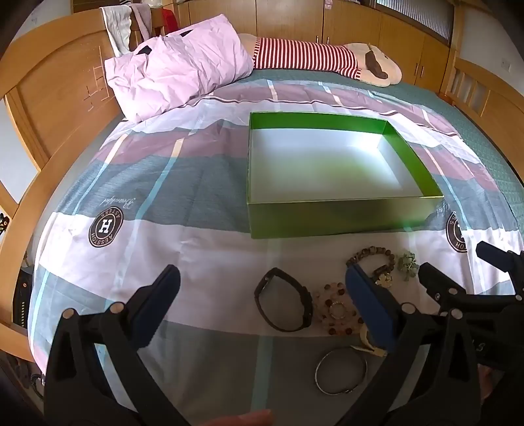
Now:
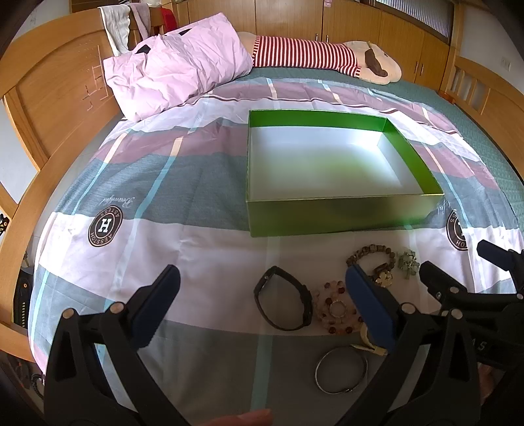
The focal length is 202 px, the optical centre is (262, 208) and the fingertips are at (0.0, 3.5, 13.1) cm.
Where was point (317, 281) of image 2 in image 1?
[317, 283]
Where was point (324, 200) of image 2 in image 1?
[325, 202]
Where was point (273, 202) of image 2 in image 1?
[274, 204]
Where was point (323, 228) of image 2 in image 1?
[323, 230]
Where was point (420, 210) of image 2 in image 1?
[419, 212]
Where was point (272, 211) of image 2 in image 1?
[273, 213]
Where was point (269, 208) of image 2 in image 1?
[269, 210]
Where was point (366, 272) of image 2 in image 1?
[367, 273]
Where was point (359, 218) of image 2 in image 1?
[361, 222]
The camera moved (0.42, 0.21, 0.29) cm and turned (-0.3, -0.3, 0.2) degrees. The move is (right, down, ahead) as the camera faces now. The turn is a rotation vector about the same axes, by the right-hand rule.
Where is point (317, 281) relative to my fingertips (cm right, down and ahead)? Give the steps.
In image 1: (317, 283)
Lens distortion: small
Without the rotation = (317, 283) rotated by (0.3, 0.3, -0.2) degrees = (318, 282)
Disparity in x = 318 - 317 = 1 px, too small to triangulate
Depth by eye ≈ 21.5 cm
Right of the camera ≈ 6.4 cm
Down from the camera ≈ 8.3 cm
Offset = (right, down, depth) - fingertips = (6.4, 8.3, 21.5) - (0.0, 3.5, 13.1) = (6.4, 4.8, 8.4) cm
If I closed now, would that point be between the fingertips? no
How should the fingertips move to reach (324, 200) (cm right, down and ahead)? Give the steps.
In image 1: (325, 202)
Lens distortion: small
Without the rotation = (325, 202) rotated by (0.3, 0.3, -0.2) degrees = (326, 201)
Disparity in x = 326 - 324 = 2 px, too small to triangulate
Depth by eye ≈ 19.7 cm
Right of the camera ≈ 6.3 cm
Down from the camera ≈ -0.9 cm
Offset = (right, down, depth) - fingertips = (6.3, -0.9, 19.7) - (0.0, 3.5, 13.1) = (6.3, -4.4, 6.6) cm
If I closed now, would that point be between the fingertips? no
